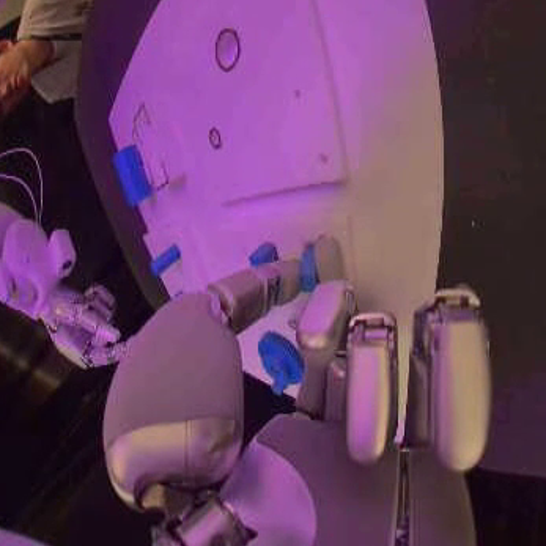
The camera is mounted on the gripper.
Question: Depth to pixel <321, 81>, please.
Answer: The depth is 3.8 in.

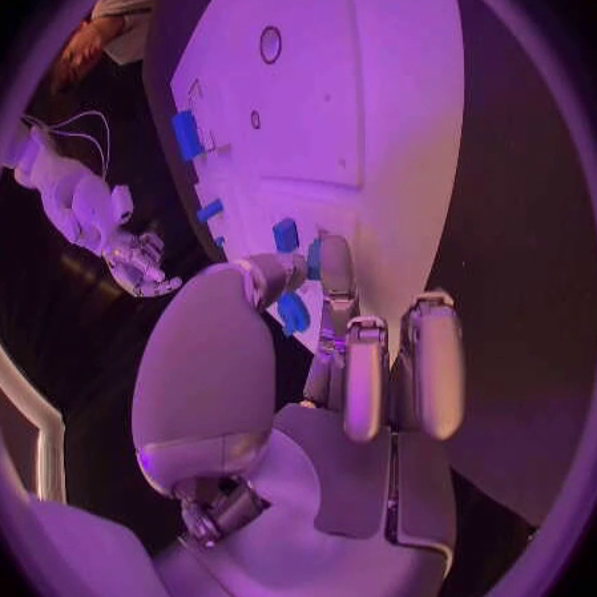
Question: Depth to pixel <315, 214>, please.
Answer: The depth is 5.4 in.

